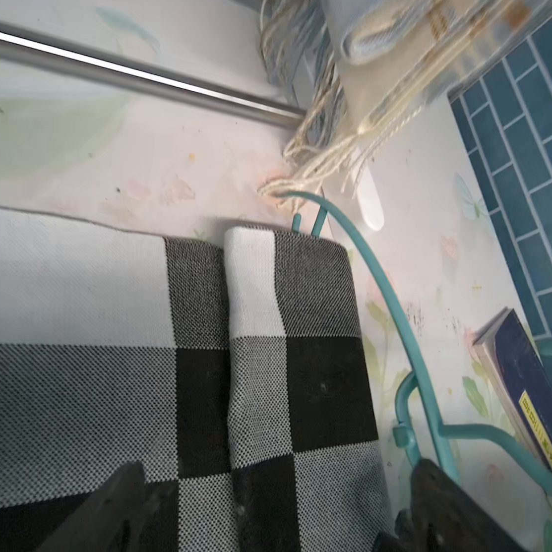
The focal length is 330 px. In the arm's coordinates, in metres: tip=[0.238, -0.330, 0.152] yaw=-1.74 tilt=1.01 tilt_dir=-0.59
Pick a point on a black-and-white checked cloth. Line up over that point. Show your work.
Black-and-white checked cloth: pixel (30, 351)
Going straight down, the gripper lands at: (157, 450)
Gap right in the picture ≈ -0.073 m
Gap up in the picture ≈ 0.046 m
Picture right, in the arm's axes = (cos(yaw), sin(yaw)) = (cos(-1.74), sin(-1.74)) = (-0.168, -0.986)
Picture up, in the arm's axes = (-sin(yaw), cos(yaw)) = (0.986, -0.168)
Move = gap right · picture right + gap up · picture up = -0.073 · (-0.168, -0.986) + 0.046 · (0.986, -0.168) = (0.058, 0.064) m
New position = tip + move = (0.238, -0.330) + (0.058, 0.064) = (0.296, -0.266) m
Length of the move = √(0.058² + 0.064²) = 0.086 m
Lined up before the move (within 0.02 m)? 0.086 ≥ 0.02, so no
